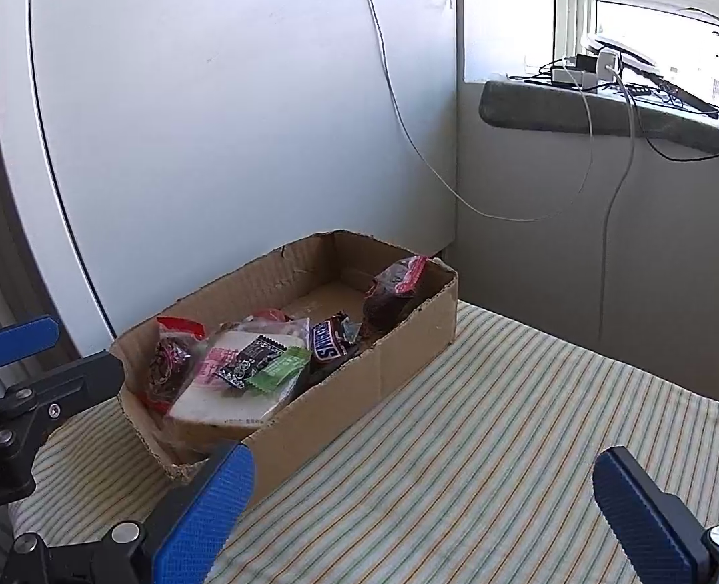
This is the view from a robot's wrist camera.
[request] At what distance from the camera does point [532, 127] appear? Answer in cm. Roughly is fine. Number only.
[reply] 57
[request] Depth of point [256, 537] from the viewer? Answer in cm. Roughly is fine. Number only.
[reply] 21
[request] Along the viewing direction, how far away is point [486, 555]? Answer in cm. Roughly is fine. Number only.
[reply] 19
